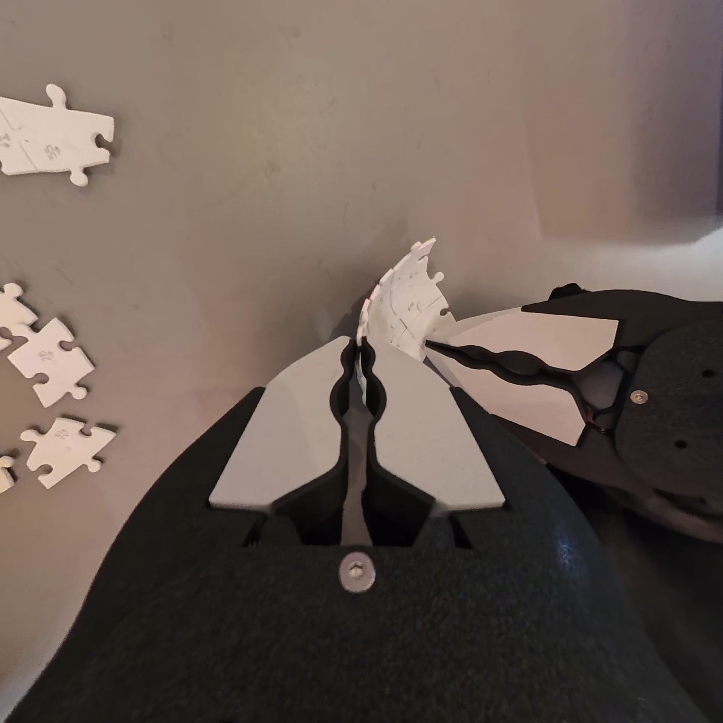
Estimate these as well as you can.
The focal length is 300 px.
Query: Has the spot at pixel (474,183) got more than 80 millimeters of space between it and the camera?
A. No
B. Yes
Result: B. Yes
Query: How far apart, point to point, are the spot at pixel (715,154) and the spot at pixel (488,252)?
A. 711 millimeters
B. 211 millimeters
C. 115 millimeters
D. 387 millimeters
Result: B. 211 millimeters
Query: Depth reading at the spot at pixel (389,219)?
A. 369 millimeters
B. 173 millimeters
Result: B. 173 millimeters
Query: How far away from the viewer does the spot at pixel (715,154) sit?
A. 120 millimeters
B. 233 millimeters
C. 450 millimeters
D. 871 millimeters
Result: B. 233 millimeters
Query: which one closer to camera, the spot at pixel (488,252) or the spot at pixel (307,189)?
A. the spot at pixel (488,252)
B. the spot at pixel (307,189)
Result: B. the spot at pixel (307,189)
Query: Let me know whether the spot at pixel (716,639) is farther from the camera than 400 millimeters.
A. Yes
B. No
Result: B. No
